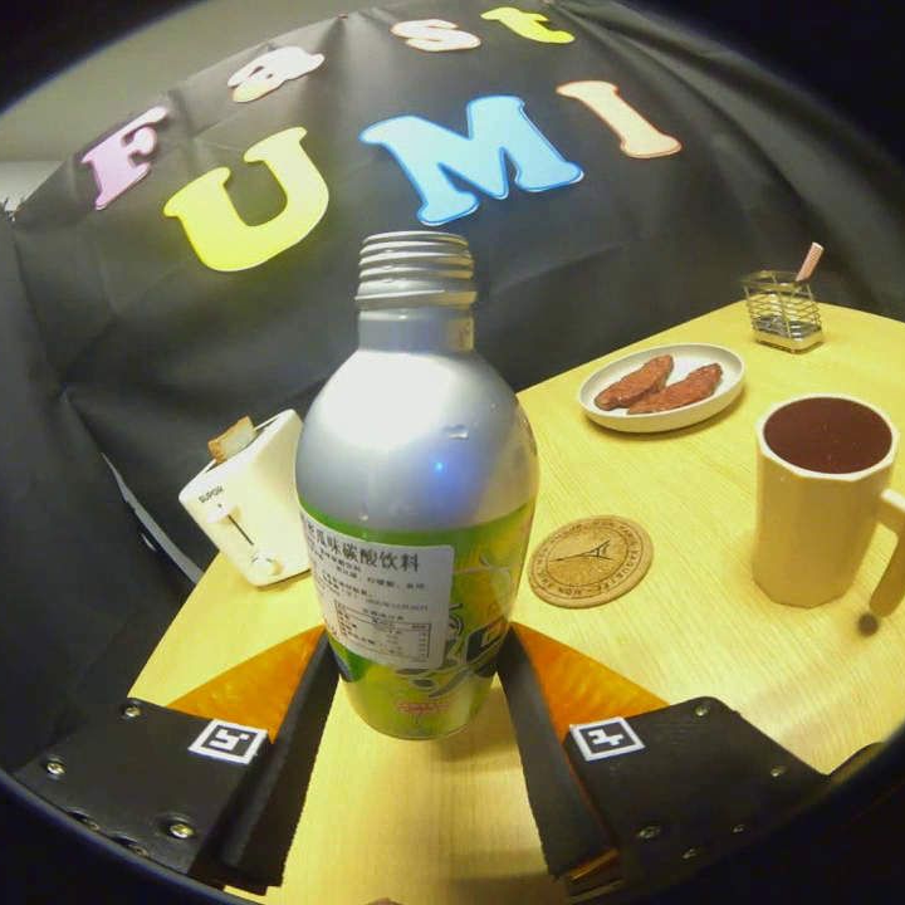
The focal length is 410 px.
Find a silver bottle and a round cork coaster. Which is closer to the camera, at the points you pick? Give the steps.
Silver bottle: at (416, 465), depth ~ 7.7 cm
Round cork coaster: at (591, 561), depth ~ 27.4 cm
Compare the depths: 7.7 < 27.4
Answer: silver bottle
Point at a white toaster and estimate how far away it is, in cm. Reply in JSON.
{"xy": [252, 500], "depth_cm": 36.9}
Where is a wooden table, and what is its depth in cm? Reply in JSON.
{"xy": [734, 654], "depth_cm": 15.0}
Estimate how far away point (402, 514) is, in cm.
7.9
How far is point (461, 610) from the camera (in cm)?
9.3
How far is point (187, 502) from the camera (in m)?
0.368
